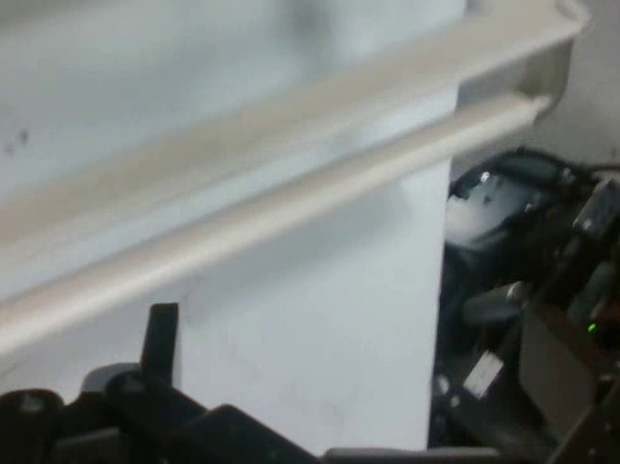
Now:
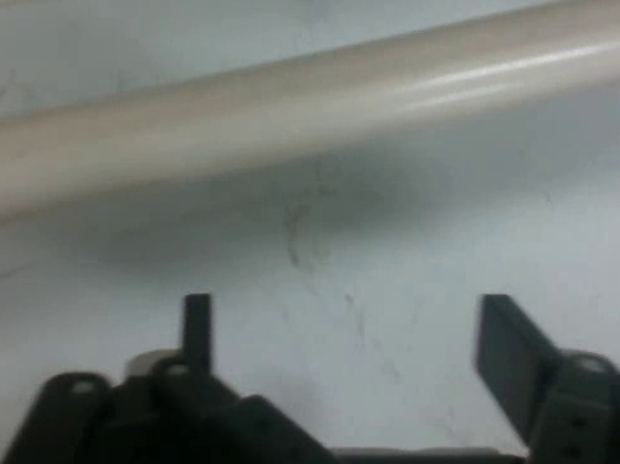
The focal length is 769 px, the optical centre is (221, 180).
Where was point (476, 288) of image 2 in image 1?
[303, 305]
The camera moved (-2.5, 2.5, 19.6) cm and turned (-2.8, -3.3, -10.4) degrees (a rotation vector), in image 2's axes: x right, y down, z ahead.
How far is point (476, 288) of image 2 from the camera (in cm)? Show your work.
In image 1: (303, 305)
Lens distortion: small
Without the rotation = (303, 305) rotated by (2.8, 3.3, 10.4) degrees = (327, 284)
Disparity in x = 327 - 476 = -149 px
Pixels from centre = 327 - 221 = 106 px
Depth = (focal length * move right - pixels from centre * move ahead) / disparity = (769 * (-2.5) - 106 * 19.6) / (-149) = (-1922.5 - 2077.6) / (-149) = -4000.1 / (-149) = 26.8 cm
